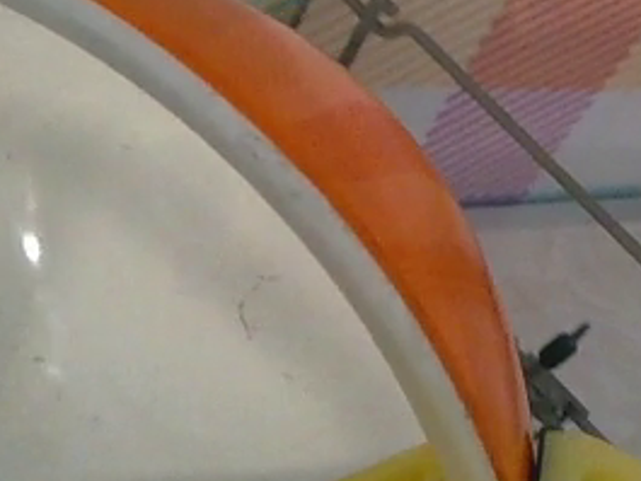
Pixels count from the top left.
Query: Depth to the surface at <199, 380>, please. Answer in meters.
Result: Around 0.148 m.
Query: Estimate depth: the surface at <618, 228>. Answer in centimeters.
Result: Approximately 29.4 cm.
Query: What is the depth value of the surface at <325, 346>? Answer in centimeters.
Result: It's 13.6 cm away.
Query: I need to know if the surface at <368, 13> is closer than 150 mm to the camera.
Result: No
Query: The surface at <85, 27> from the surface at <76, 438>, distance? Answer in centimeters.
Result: About 9.4 cm apart.
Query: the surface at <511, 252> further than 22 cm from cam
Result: Yes
